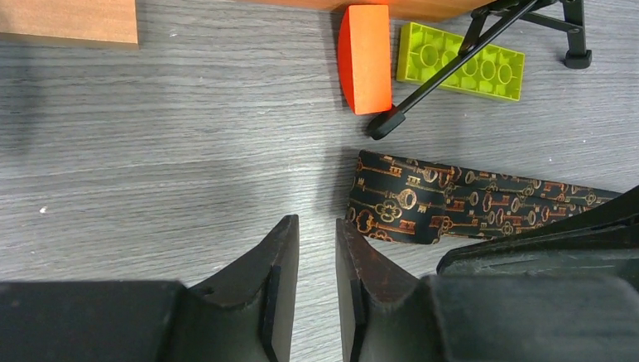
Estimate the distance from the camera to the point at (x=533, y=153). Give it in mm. 273
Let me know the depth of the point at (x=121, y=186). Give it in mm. 162
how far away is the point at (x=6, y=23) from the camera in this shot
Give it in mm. 129
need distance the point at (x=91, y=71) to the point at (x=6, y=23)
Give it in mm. 30
